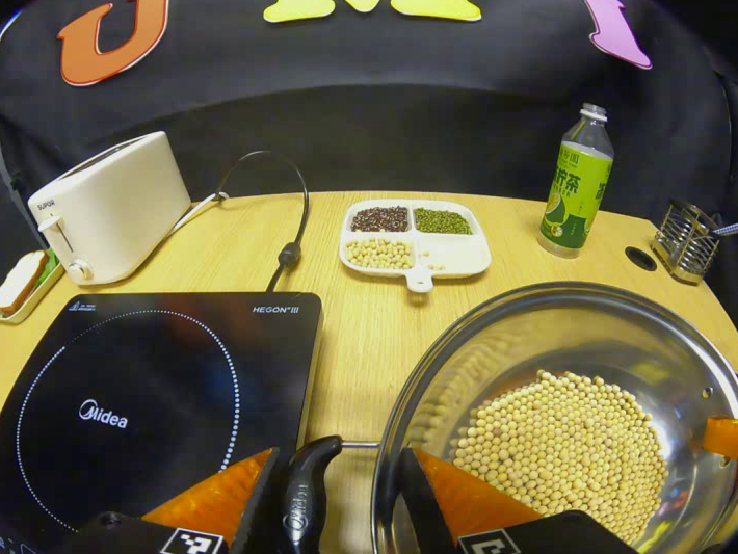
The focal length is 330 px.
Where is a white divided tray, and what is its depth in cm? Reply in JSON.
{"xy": [415, 241], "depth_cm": 31.6}
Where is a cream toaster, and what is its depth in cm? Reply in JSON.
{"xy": [109, 206], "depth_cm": 26.7}
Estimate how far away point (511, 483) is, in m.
0.150
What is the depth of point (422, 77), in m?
0.347
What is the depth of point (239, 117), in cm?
39.9
